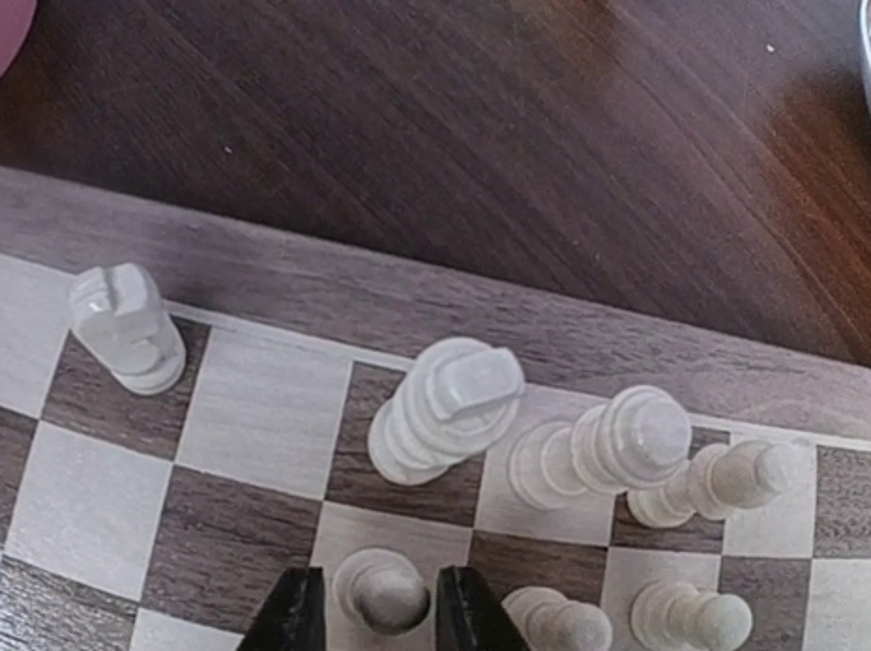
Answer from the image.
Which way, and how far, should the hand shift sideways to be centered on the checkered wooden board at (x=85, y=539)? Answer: left by 5.8 cm
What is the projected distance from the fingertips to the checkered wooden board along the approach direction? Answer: approximately 1.5 cm
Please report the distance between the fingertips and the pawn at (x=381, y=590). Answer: approximately 0.6 cm
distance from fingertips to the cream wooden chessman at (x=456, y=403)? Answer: approximately 4.2 cm
